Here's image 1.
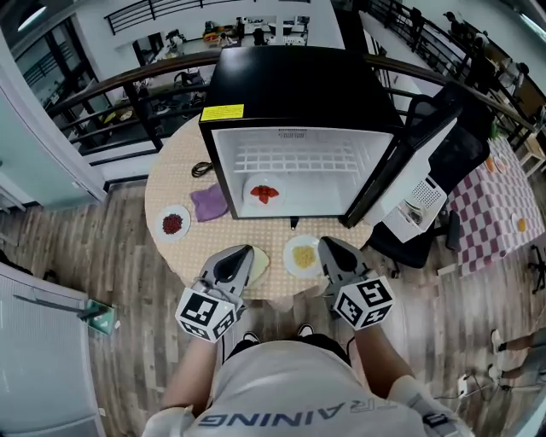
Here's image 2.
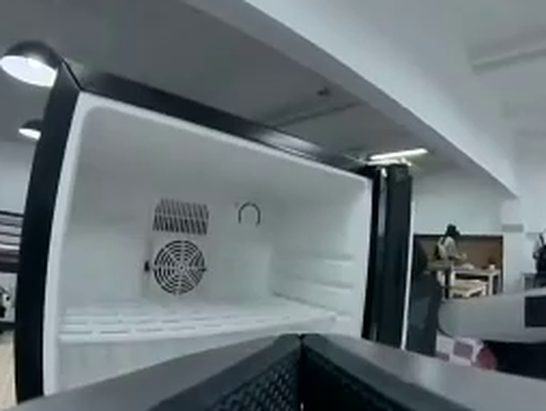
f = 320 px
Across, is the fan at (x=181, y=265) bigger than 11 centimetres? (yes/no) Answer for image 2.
No
